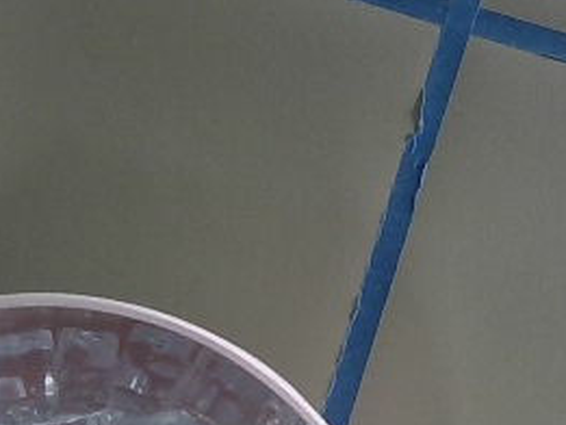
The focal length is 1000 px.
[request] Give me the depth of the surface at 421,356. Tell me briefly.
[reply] Along the camera's viewing axis, the surface at 421,356 is 35.9 centimeters out.
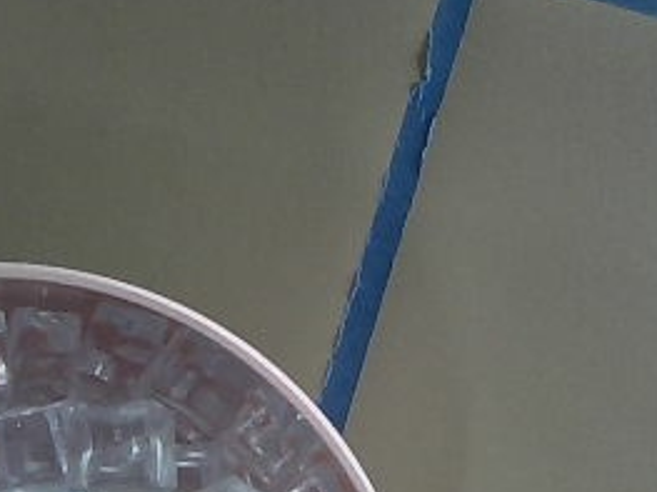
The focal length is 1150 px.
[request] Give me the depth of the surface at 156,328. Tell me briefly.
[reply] Along the camera's viewing axis, the surface at 156,328 is 31.6 centimeters out.
